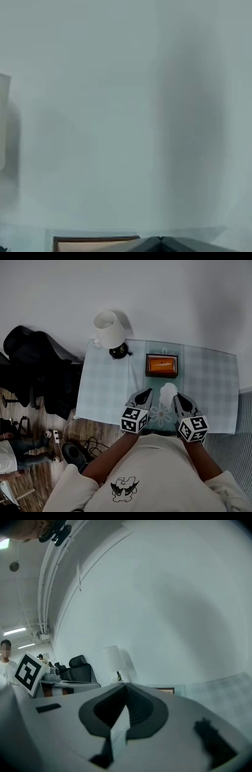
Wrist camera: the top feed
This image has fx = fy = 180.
Compute the depth of the point at (91, 79) in camera coordinates.
45.3 cm.
Compute the depth of the point at (217, 178) in camera coordinates.
62.3 cm.
Compute the depth of the point at (138, 184) in camera coordinates.
52.8 cm.
Compute the depth of the point at (222, 204) in camera coordinates.
66.3 cm.
Compute the depth of the point at (216, 151) in camera coordinates.
59.8 cm.
Compute the depth of the point at (183, 154) in camera coordinates.
55.8 cm.
Judging from the image, how far is the point at (91, 79) from the point at (222, 204)?
70.6 cm.
